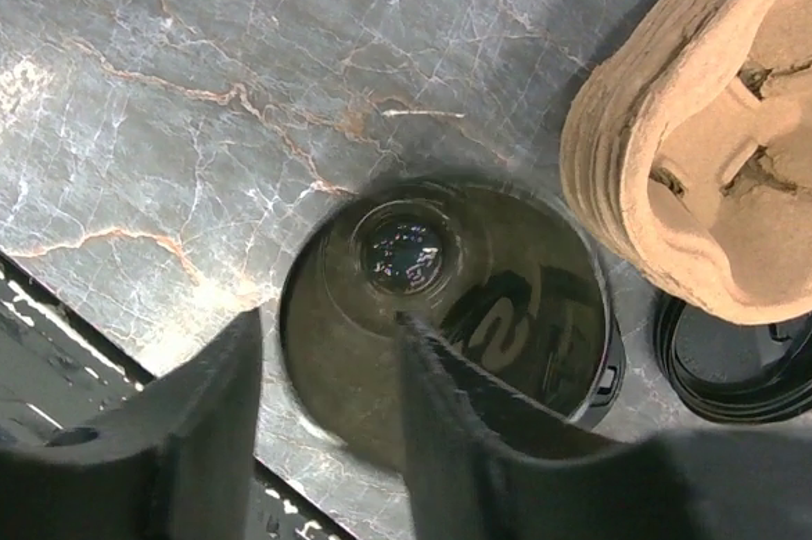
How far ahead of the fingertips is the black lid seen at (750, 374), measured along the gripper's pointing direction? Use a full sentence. Only counting the approach direction, the black lid seen at (750, 374) is forward of the fingertip plane by 0.053 m.
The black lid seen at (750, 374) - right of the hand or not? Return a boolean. true
